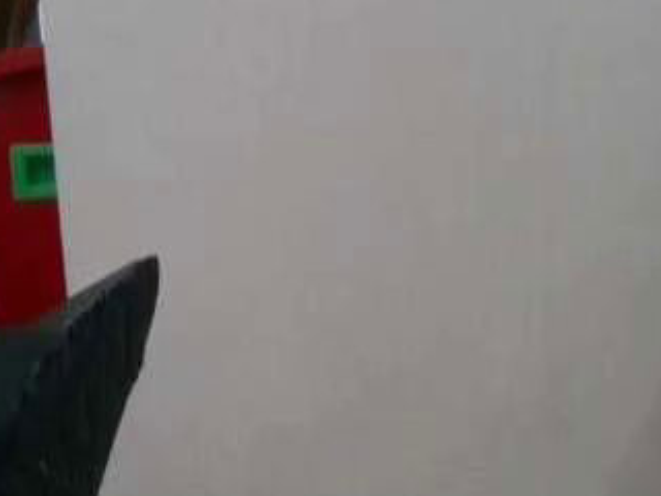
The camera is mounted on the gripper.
**Distance from camera: which is greater, the spot at (44, 184) or the spot at (174, 412)?**
the spot at (44, 184)

**Find the distance between the spot at (259, 387) and the camera. (in centimetres) A rough figure will do.**
48 centimetres

**Please tell me the depth of the spot at (153, 197) as seen from the camera. (in centimetres) A rough figure will do.**
49 centimetres

**Depth estimate for the spot at (310, 480), please. (in centimetres) A rough figure will do.**
48 centimetres

**What's the spatial distance between the spot at (486, 298) and the spot at (310, 480)? (in centimetres) A rough figure will do.**
16 centimetres

